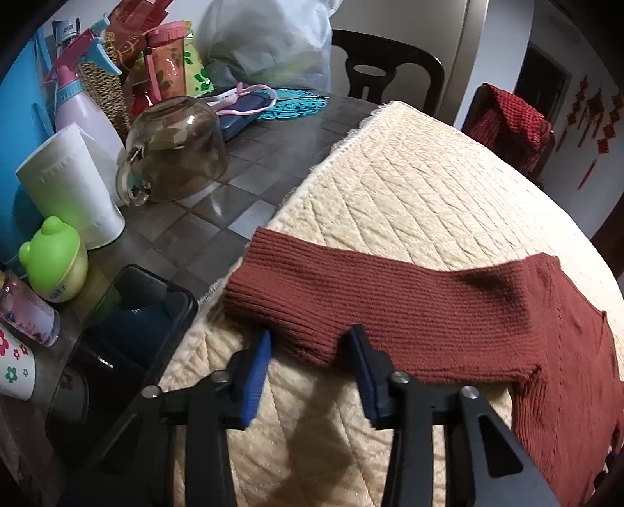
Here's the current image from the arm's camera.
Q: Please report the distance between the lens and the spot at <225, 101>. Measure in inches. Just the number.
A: 10.0
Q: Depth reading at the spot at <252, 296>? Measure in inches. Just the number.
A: 4.9
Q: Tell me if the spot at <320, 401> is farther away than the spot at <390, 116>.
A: no
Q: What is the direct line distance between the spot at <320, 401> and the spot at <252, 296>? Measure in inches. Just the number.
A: 2.5
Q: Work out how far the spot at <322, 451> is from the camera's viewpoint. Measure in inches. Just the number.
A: 3.6
